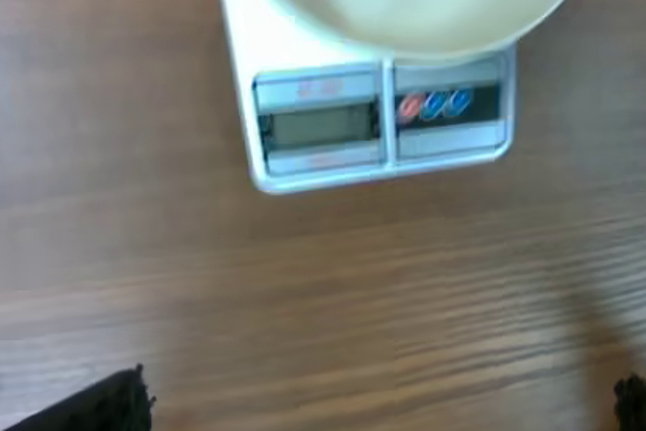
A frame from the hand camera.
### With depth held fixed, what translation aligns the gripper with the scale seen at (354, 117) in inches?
left 0.9 in and up 0.1 in

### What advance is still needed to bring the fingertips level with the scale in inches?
7.9 in

